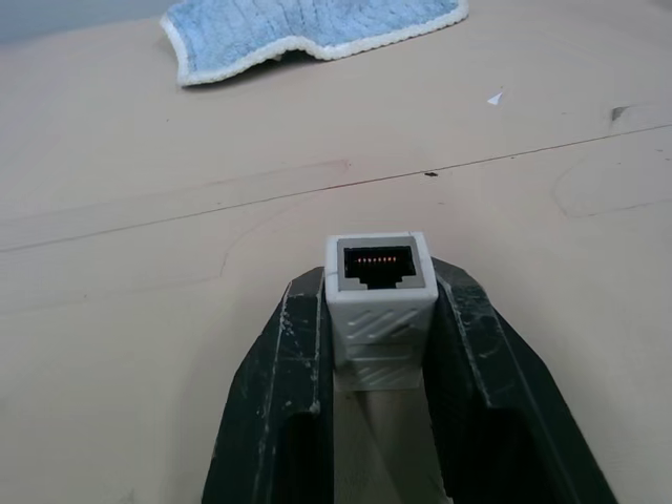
How far away does the spot at pixel column 583, row 205 sit from the point where this was shot? Roughly is fine.
134 mm.
what is the distance from camera to the spot at pixel column 270, row 29 minus the distance to the white coupler near column 380, row 300
Roughly is fine.
183 mm.
Can you tell how far the spot at pixel column 460, row 29 is from the camera? Roughly is fine.
269 mm.
What's the range from the camera to the spot at pixel column 118, row 441? Roughly is fine.
91 mm.
How far back from the lens is the spot at pixel column 370, row 296? Roughly is fine.
75 mm.
Range to the spot at pixel column 503, row 243? Roughly is fine.
126 mm.
